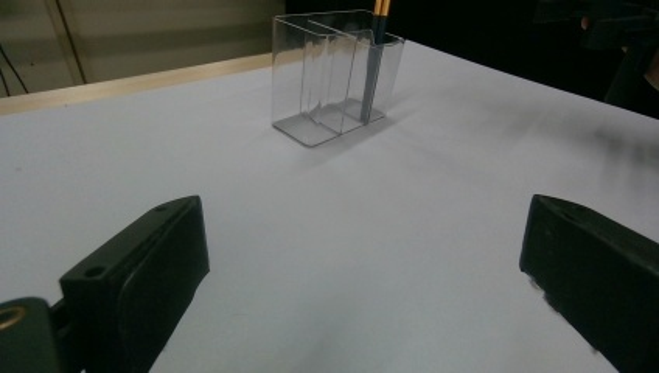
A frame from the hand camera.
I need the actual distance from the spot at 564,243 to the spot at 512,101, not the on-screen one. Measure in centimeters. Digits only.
46.7
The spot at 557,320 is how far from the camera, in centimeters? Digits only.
19.9
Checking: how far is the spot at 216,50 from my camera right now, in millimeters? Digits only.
1597
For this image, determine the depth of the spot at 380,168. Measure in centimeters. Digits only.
30.4
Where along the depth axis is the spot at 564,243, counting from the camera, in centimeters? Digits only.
8.3
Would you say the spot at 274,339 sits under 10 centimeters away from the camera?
No
